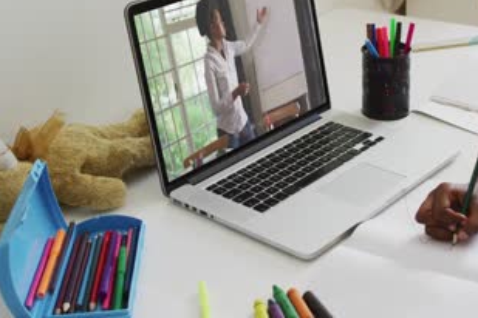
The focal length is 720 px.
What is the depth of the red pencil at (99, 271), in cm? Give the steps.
Edges: (110, 231), (90, 310)
Real size across the line of sight ~ 8.8 cm
Size in pixels = sqrt((110 - 90)**2 + (310 - 231)**2) = 81 px
Depth = focal length * real size / size in pixels = 720 * 8.8 / 81 = 78.2 cm
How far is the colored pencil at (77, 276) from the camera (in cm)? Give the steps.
Edges: (87, 232), (67, 311)
Real size across the line of sight ~ 8.6 cm
Size in pixels = sqrt((87 - 67)**2 + (311 - 232)**2) = 81 px
Depth = focal length * real size / size in pixels = 720 * 8.6 / 81 = 76.4 cm
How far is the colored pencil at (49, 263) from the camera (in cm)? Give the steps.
Edges: (62, 228), (40, 298)
Real size across the line of sight ~ 7.8 cm
Size in pixels = sqrt((62 - 40)**2 + (298 - 228)**2) = 73 px
Depth = focal length * real size / size in pixels = 720 * 7.8 / 73 = 76.9 cm
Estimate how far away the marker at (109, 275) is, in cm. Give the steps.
Edges: (115, 231), (103, 308)
Real size across the line of sight ~ 8.4 cm
Size in pixels = sqrt((115 - 103)**2 + (308 - 231)**2) = 78 px
Depth = focal length * real size / size in pixels = 720 * 8.4 / 78 = 77.5 cm
